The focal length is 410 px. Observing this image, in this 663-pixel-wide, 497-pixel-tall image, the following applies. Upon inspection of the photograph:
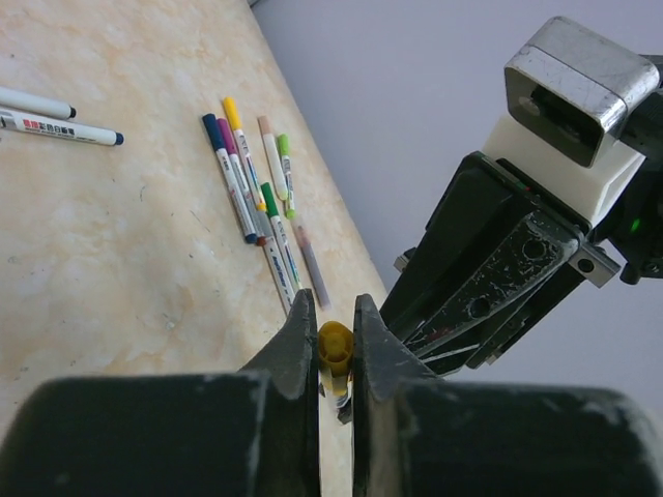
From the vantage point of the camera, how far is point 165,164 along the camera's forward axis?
1.089 ft

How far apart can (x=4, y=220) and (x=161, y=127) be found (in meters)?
0.17

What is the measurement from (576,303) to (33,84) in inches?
29.31

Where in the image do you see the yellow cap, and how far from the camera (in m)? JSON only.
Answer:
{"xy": [335, 346], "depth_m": 0.118}

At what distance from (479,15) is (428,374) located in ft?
2.27

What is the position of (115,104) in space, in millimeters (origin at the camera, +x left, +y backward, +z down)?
(171, -309, -112)

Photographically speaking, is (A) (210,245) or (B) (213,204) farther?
(B) (213,204)

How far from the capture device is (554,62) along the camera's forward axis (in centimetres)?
13.2

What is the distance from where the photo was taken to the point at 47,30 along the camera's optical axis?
28.0 centimetres

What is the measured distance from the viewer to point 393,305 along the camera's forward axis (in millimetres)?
186

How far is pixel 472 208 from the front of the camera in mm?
171

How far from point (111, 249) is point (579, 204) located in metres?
0.26

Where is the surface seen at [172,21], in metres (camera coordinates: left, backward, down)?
(0.179, -0.436, -0.248)

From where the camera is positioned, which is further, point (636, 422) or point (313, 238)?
point (313, 238)

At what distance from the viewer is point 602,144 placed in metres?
0.14

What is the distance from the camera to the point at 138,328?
0.25 metres

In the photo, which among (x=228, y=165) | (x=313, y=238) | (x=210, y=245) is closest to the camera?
(x=210, y=245)

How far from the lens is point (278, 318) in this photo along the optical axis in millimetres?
382
